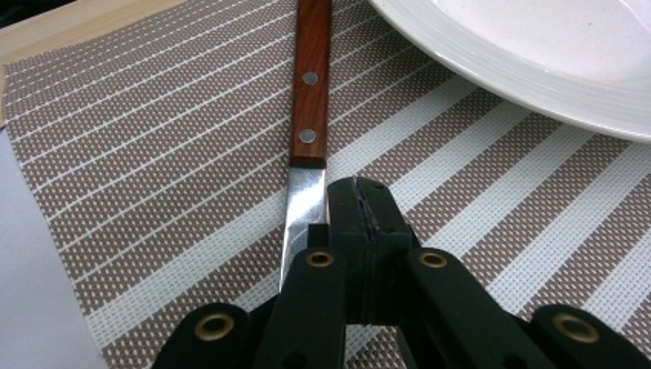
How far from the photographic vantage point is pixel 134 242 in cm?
11.0

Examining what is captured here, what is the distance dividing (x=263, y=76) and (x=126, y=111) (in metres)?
0.057

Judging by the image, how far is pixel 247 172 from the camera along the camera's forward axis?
0.122 m

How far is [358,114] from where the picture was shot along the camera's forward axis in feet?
0.443

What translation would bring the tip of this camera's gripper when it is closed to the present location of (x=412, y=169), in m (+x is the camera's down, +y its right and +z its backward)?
(-0.013, 0.023, -0.011)

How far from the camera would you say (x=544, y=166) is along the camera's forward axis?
0.127m

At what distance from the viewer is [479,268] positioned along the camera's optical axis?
10.9 cm

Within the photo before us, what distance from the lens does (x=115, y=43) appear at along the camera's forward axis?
0.533ft

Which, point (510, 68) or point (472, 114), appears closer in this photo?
point (510, 68)

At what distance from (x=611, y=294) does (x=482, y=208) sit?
47 millimetres

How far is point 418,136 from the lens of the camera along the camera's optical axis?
13.1 cm

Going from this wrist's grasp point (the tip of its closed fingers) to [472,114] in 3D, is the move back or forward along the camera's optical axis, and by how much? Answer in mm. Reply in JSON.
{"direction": "forward", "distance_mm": 24}

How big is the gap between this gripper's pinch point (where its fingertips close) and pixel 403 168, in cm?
2.6

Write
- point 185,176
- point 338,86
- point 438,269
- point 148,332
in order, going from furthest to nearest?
point 338,86
point 185,176
point 148,332
point 438,269

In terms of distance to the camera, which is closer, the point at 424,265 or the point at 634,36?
the point at 424,265

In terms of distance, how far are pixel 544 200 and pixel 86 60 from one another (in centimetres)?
20.5

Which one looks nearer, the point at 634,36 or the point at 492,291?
the point at 492,291

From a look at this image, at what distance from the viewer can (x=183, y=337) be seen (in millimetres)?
54

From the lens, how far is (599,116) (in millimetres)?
94

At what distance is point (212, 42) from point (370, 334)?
138 mm

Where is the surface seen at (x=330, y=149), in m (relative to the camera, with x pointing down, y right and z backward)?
(-0.013, 0.002, -0.127)

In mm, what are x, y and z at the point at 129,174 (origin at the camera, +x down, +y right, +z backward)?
(-4, -71, -121)

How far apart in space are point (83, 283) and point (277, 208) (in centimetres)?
6.4

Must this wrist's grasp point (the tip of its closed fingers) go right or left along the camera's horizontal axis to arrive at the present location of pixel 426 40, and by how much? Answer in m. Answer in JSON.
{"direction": "right", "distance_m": 0.022}

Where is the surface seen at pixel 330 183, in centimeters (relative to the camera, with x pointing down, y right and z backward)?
(0.0, 0.1, -9.7)

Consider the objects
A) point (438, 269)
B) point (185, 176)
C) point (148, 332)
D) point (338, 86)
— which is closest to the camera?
point (438, 269)

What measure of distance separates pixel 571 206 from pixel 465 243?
4.4 cm
